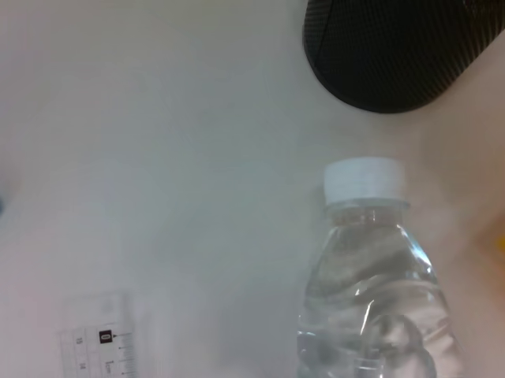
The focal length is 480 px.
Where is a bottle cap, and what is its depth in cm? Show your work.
Position in the image: (358, 177)
Edges: (325, 181), (404, 178)
Span in pixels = √((404 − 325)² + (181 − 178)²) = 79 px
Physical span ≈ 3.6 cm
Distance from the camera = focal length × physical span ÷ span in pixels = 480 × 3.6 ÷ 79 = 21.9 cm
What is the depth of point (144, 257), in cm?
21.7
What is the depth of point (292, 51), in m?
0.24
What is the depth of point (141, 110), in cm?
23.1
